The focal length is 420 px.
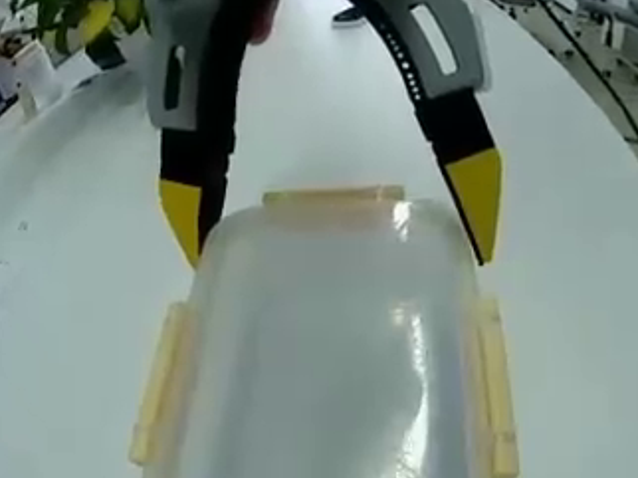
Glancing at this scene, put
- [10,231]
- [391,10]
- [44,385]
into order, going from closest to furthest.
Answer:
[391,10], [44,385], [10,231]

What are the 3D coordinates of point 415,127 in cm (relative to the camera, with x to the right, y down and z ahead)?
(8.5, -10.3, 36.4)

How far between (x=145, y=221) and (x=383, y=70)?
32.1 cm

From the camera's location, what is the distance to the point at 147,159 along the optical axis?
0.406 metres

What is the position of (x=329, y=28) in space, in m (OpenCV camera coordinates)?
(0.018, -0.357, 0.640)

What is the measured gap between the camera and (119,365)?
22.7 centimetres

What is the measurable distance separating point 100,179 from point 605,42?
158.25 inches

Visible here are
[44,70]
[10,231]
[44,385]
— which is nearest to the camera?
[44,385]

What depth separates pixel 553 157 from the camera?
0.316 metres

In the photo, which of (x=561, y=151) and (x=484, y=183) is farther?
(x=561, y=151)

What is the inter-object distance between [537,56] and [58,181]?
2.095ft

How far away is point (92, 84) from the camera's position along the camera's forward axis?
0.731 meters

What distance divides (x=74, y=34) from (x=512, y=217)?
65.0 centimetres

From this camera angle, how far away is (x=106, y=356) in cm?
23.4

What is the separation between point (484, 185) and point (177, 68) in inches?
5.00

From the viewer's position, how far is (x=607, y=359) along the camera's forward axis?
18.3cm

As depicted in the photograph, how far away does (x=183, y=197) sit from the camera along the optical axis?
0.568ft

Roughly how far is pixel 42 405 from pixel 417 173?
1.025ft

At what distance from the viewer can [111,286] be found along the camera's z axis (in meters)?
0.279

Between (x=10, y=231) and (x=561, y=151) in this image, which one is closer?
(x=561, y=151)

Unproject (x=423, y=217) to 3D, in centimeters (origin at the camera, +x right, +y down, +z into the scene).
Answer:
(4.4, -1.0, 17.4)

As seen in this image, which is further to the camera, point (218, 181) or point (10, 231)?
point (10, 231)

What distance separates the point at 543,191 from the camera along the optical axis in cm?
28.5
